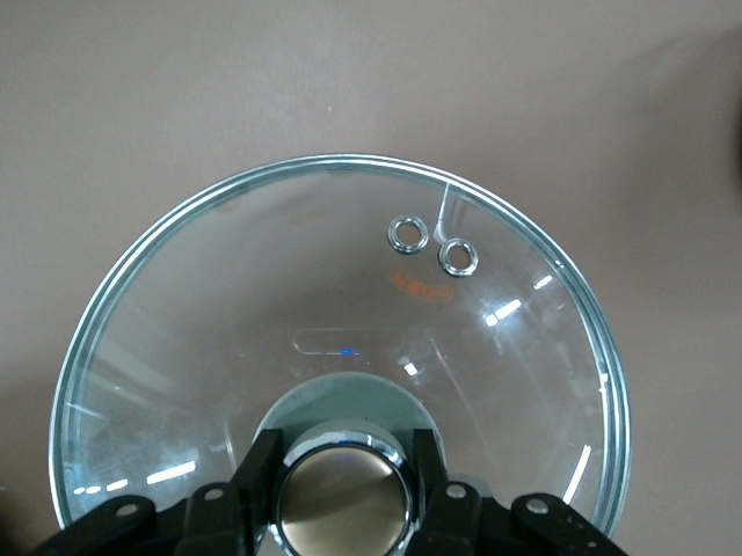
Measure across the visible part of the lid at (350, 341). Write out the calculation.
Physical span ≈ 22.0 cm
Endpoints: (73, 337), (614, 346)
Span in pixels = √((614 - 73)² + (346 - 337)²) = 541 px
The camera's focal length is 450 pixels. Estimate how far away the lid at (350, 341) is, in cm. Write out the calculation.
Depth = focal length × physical span / span in pixels = 450 × 22.0 / 541 = 18.3 cm
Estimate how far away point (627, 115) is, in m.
0.365
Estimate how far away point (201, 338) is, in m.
0.188
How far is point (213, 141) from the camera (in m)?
0.338
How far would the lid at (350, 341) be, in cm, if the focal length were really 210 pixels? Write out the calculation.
Depth = focal length × physical span / span in pixels = 210 × 22.0 / 541 = 8.5 cm
